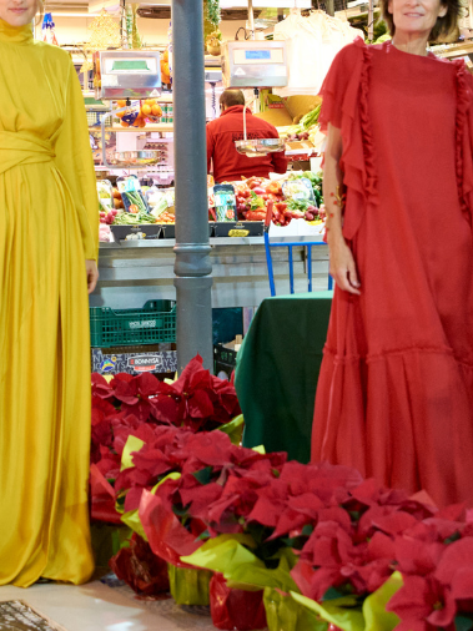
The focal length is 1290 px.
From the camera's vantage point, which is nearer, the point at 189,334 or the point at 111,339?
the point at 189,334

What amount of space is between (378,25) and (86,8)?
3.59m

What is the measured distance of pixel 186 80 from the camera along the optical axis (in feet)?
17.6

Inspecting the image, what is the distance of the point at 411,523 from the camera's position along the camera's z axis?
2.55m

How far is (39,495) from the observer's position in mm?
3618

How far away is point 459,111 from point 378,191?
0.99 ft

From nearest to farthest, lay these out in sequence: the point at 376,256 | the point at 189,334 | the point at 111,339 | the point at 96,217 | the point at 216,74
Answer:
the point at 376,256 < the point at 96,217 < the point at 189,334 < the point at 111,339 < the point at 216,74

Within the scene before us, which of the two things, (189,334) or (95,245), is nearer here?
(95,245)

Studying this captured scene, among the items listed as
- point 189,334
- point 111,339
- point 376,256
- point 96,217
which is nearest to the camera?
point 376,256

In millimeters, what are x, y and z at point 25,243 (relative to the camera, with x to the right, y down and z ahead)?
(-599, -203, 3640)

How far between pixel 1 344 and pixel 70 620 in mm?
813

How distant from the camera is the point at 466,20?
31.2ft

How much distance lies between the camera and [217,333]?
723 centimetres

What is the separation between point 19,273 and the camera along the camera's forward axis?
144 inches

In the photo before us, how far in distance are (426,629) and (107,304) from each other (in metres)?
4.35

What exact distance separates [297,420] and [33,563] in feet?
3.51

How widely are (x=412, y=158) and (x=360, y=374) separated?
22.1 inches

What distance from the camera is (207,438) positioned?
3.40m

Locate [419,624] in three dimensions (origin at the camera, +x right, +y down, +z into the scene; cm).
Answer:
(30, 51, 219)

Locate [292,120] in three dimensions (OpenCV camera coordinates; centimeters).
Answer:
(50, -174, 1139)

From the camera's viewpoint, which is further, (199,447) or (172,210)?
(172,210)

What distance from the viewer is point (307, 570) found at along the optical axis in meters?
2.58

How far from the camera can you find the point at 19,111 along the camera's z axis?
11.8 ft
